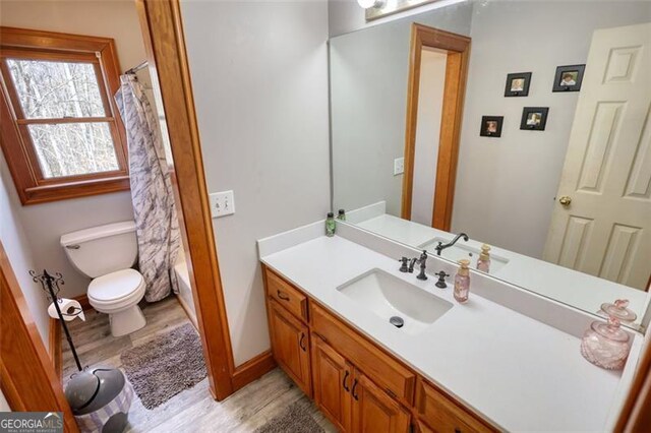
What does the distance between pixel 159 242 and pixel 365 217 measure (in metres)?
1.82

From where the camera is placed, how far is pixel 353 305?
1258 mm

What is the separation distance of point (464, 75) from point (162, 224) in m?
2.43

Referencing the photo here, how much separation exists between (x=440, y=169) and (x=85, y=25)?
273cm

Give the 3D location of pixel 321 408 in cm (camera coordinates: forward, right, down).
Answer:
(154, -2, 99)

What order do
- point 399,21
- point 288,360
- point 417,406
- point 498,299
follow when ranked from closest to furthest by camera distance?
point 417,406 < point 498,299 < point 399,21 < point 288,360

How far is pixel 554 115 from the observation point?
42.7 inches

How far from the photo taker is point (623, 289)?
1.03 m

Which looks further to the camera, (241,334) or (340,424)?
(241,334)

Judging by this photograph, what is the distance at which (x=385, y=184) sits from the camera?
184 cm

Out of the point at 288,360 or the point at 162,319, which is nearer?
the point at 288,360

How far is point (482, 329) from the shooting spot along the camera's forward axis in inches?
43.1

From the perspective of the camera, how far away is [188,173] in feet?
4.45

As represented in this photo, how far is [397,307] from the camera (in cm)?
150

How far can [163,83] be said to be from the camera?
4.01ft

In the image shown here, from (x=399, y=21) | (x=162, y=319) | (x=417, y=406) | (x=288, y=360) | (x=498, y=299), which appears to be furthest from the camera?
(x=162, y=319)

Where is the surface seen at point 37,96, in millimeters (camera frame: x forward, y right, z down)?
(2242, -2155, -901)

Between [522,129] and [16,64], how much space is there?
3.20 m

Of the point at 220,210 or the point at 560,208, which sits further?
the point at 220,210

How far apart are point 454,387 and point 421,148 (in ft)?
3.68

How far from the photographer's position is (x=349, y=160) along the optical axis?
1906 mm

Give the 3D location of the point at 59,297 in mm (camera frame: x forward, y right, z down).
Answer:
(2496, -2213, 673)

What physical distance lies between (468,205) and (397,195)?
448 millimetres
